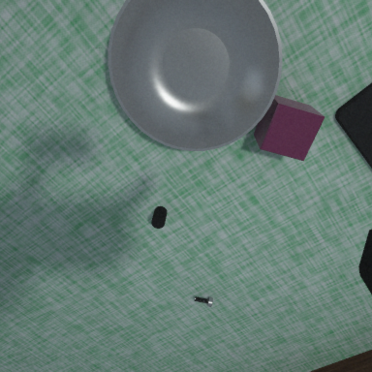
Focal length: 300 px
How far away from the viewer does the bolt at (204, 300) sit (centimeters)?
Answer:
Roughly 49.3 centimeters
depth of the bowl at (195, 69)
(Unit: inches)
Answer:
Roughly 13.0 inches
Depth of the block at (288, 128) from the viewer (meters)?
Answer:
Roughly 0.308 meters
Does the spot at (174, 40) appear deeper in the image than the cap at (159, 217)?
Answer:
Nope
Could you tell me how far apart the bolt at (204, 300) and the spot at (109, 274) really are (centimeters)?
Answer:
Roughly 16.0 centimeters
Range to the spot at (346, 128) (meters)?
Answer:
Roughly 0.347 meters
